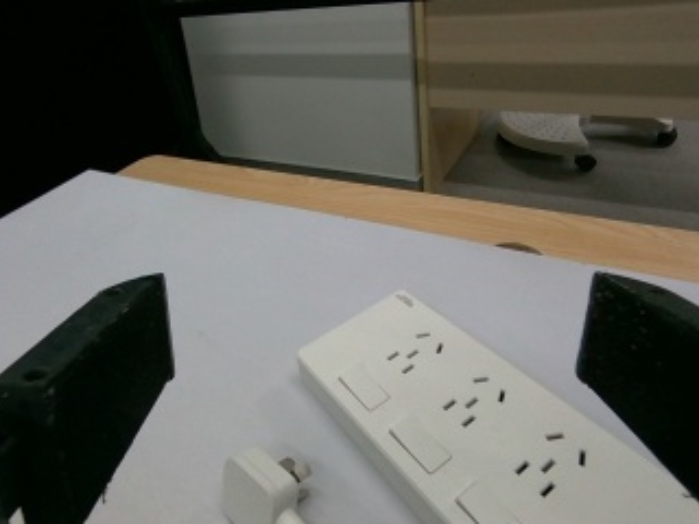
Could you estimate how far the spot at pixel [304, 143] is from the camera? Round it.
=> 175 centimeters or so.
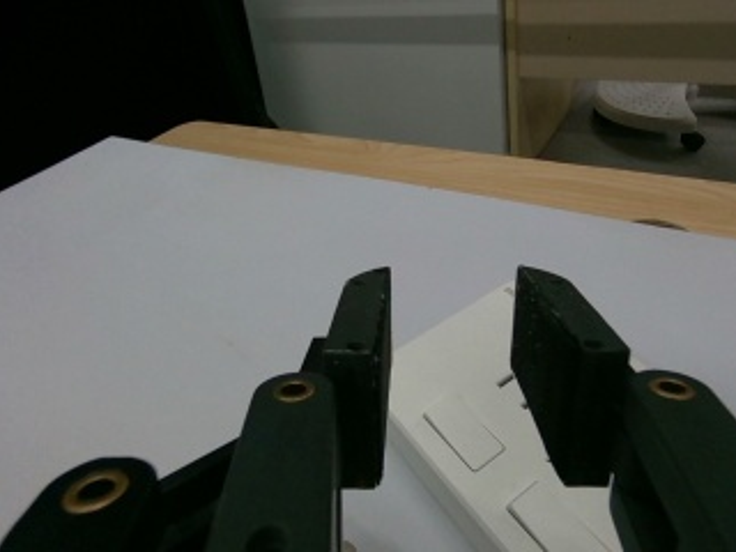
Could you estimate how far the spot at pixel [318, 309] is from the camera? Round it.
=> 28 centimeters or so.
